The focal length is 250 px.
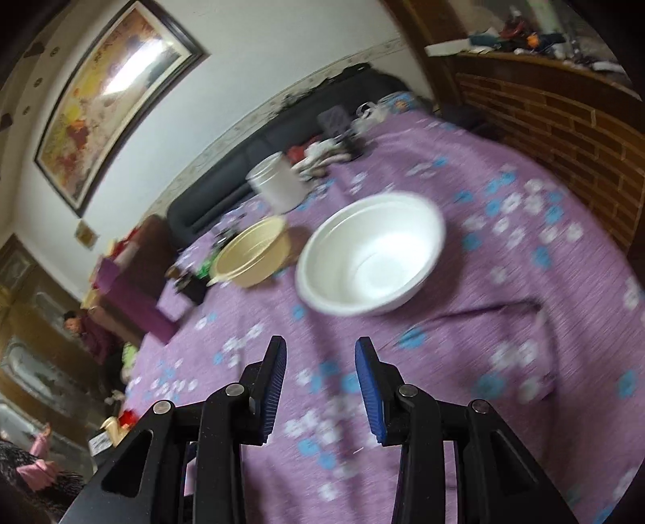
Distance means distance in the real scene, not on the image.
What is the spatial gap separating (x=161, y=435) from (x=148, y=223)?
2.08m

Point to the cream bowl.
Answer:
(254,252)

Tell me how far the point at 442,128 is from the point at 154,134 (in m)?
1.89

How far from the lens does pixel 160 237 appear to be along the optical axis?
1660 mm

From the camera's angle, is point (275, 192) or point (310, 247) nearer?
point (310, 247)

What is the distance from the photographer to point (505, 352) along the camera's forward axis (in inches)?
5.58

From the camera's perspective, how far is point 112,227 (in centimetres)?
171.8

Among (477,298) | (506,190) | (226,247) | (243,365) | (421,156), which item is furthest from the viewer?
(226,247)

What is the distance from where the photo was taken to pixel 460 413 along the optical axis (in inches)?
2.40

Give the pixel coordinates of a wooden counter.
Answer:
(564, 121)

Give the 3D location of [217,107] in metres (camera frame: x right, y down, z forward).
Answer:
(-0.679, -1.153, 1.285)

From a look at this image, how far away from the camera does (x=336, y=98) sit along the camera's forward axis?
115.6 centimetres

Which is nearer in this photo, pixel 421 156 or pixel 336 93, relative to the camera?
pixel 421 156

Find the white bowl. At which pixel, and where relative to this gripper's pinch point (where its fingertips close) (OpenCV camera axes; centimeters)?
(371, 252), offset (6.4, -6.8, 16.7)

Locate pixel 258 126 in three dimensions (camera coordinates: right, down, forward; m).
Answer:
(-0.403, -1.027, 1.416)

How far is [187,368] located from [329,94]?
1.48m

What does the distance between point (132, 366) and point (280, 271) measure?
1958 millimetres

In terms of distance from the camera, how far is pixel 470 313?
18.3cm

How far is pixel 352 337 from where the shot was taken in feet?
0.80

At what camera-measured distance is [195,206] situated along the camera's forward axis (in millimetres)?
1511
